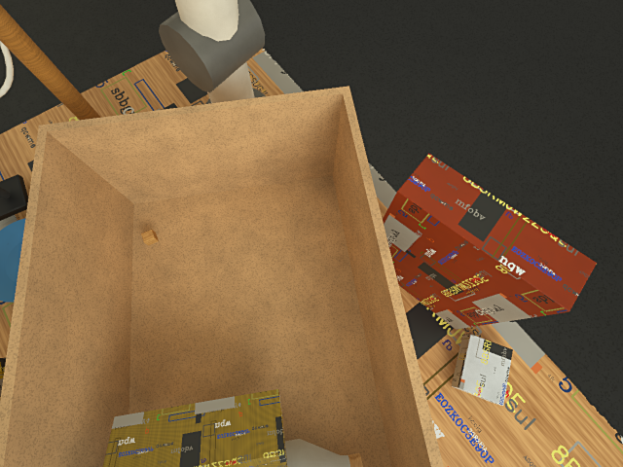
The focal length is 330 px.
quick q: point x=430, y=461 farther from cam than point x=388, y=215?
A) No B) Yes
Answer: A)
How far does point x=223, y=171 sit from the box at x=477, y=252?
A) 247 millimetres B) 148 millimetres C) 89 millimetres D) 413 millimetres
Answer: D)
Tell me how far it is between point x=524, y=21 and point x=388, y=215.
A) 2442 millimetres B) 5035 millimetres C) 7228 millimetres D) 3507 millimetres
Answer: A)
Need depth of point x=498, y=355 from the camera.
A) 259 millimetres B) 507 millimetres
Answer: B)
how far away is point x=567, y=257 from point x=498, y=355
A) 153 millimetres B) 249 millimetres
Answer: B)
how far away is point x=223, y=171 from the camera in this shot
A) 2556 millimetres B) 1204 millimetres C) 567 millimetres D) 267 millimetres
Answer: C)
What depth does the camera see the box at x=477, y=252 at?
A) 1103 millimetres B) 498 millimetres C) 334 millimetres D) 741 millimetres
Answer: C)
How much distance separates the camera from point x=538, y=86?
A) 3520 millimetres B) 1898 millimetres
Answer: B)
